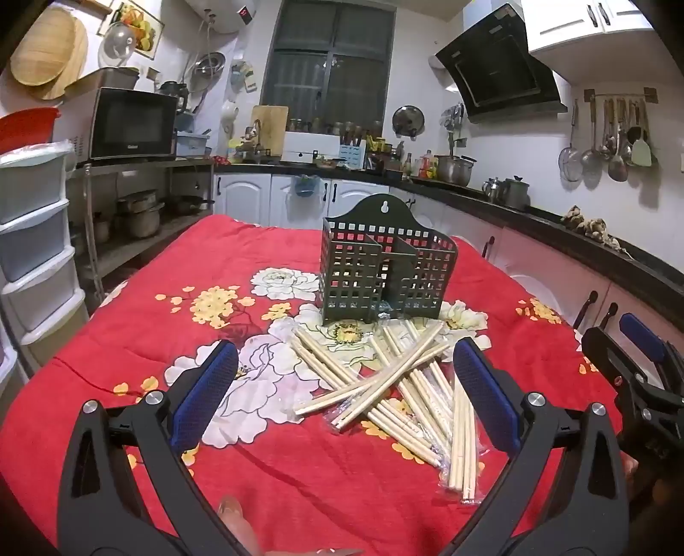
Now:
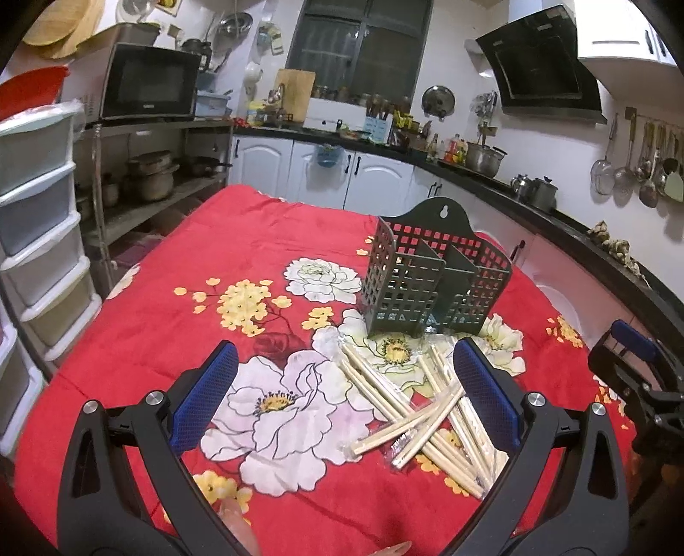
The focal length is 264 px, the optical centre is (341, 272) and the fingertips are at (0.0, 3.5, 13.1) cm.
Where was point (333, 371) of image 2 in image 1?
[285, 350]
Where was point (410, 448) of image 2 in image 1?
[351, 410]
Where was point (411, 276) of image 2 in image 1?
[352, 262]
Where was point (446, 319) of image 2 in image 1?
[398, 304]
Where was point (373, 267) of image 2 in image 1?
[323, 263]
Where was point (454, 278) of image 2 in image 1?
[399, 264]
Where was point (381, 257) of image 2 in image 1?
[325, 251]
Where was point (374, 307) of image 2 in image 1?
[324, 296]
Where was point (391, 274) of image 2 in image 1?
[333, 262]
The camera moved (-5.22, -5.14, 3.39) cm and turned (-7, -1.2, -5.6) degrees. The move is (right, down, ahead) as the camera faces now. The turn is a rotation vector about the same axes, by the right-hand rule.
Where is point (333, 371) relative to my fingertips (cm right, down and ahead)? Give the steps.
In image 1: (285, 350)
Lens distortion: small
Corrected for the turn = (285, 350) rotated by (7, 1.2, 5.6) degrees = (287, 310)
Shift in y = 310 - 371 = -61 px
Pixels from centre = 310 - 272 = 38 px
Depth = (focal length * move down - pixels from centre * move ahead) / shift = (264 * (-5.14) - 38 * 3.39) / (-61) = (-1356.96 - 128.82) / (-61) = -1485.78 / (-61) = 24.4 cm
Right of the camera ~ -0.8 cm
Down from the camera ~ 9.6 cm
Offset = (right, down, depth) - fingertips = (-0.8, 9.6, 24.4) - (0.0, 3.5, 13.1) = (-0.8, 6.1, 11.3) cm
Would the fingertips close on that exact spot? no
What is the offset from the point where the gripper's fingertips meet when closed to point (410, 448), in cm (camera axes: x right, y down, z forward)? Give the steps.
In image 1: (351, 410)
Lens distortion: too large to triangulate
Depth ~ 17.0 cm
Right of the camera ~ 5.5 cm
Down from the camera ~ 13.9 cm
Offset = (right, down, depth) - fingertips = (5.5, 13.9, 17.0) - (0.0, 3.5, 13.1) = (5.5, 10.4, 3.9) cm
Would the fingertips close on that exact spot? no
